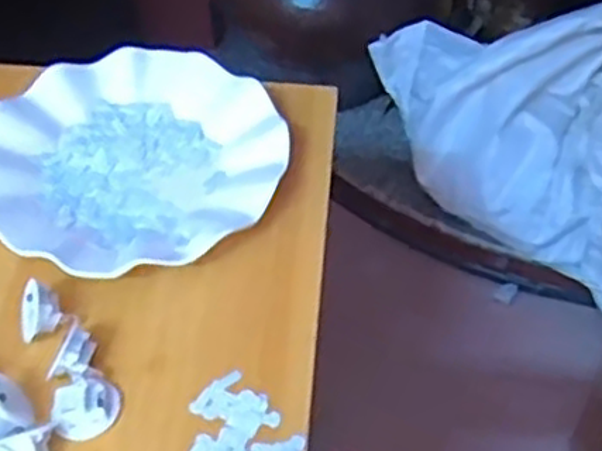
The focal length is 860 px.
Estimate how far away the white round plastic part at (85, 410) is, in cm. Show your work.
Endpoints: (86, 369), (86, 442)
True size ≈ 3.6 cm
Size in the image = 442 - 369 = 73 px
Distance = focal length × true size / size in the image = 860 × 3.6 / 73 = 42.4 cm
